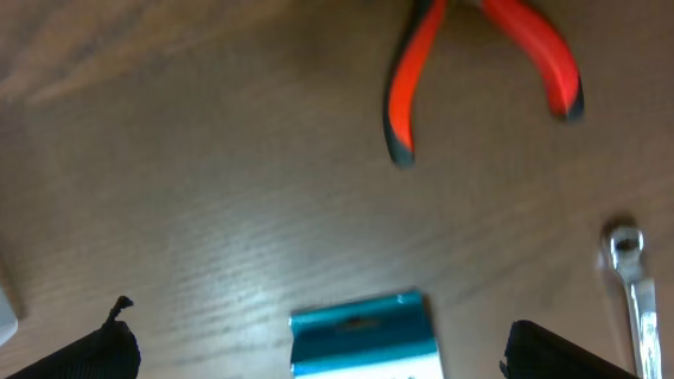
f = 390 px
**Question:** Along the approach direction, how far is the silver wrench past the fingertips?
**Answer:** About 92 mm

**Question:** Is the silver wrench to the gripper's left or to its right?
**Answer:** Right

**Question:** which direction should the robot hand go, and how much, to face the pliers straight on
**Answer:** 81 mm to the right, 78 mm up

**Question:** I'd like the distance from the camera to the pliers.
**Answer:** About 155 mm

